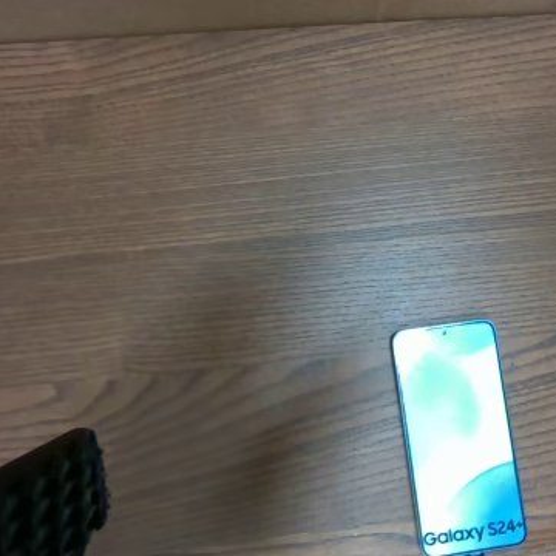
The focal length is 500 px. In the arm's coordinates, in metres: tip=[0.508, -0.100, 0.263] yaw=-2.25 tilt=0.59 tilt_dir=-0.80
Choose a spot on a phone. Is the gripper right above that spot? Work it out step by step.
Phone: at (445, 355)
Going straight down, the gripper lands at: (312, 375)
Gap right in the picture ~ 0.094 m
Gap up in the picture ~ 0.014 m
Picture right, in the arm's axes = (cos(yaw), sin(yaw)) = (cos(-2.25), sin(-2.25)) = (-0.628, -0.778)
Picture up, in the arm's axes = (-sin(yaw), cos(yaw)) = (0.778, -0.628)
Move = gap right * picture right + gap up * picture up = 0.094 * (-0.628, -0.778) + 0.014 * (0.778, -0.628) = (-0.048, -0.082) m
Target = tip + move = (0.508, -0.100) + (-0.048, -0.082) = (0.460, -0.182) m
Distance to move = sqrt((-0.048)**2 + (-0.082)**2) = 0.095 m
Lined up (within 0.02 m)? 0.095 >= 0.02, so no
